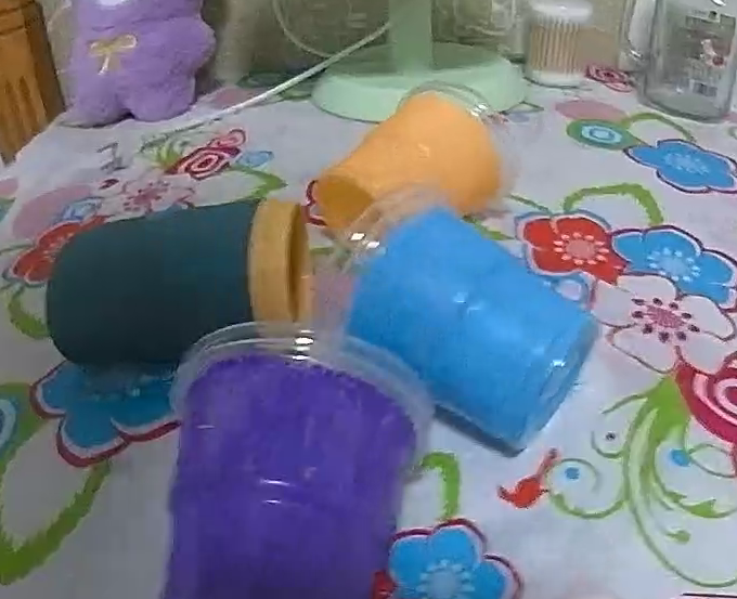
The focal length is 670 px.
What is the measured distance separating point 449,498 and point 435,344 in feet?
0.173

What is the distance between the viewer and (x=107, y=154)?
508mm

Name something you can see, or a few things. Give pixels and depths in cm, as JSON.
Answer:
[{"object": "small cotton-swab tub", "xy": [558, 40], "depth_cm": 54.2}, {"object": "purple plush toy", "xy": [139, 8], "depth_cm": 51.1}, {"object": "blue cup", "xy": [469, 343], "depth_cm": 20.9}, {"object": "dark teal cup", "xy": [177, 295], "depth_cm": 25.6}, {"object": "purple cup", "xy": [285, 506], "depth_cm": 15.1}, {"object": "orange cup", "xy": [410, 170], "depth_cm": 31.1}]

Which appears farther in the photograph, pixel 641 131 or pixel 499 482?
pixel 641 131

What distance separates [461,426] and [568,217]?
0.570ft

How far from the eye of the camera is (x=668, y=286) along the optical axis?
1.013 ft

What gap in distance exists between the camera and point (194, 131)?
20.56 inches

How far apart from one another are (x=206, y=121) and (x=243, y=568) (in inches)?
18.09

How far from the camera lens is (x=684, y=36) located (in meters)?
0.469

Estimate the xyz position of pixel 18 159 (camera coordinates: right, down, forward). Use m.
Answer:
(-0.315, -0.140, 0.538)

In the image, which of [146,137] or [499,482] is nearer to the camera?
[499,482]

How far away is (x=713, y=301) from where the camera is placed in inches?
11.71

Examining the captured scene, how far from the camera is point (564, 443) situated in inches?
9.11

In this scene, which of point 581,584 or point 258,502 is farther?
point 581,584

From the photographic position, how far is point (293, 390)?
0.167m

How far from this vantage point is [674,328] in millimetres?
280

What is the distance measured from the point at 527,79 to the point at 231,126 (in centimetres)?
26.4

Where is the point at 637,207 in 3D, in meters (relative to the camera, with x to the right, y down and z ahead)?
(0.158, -0.060, 0.376)
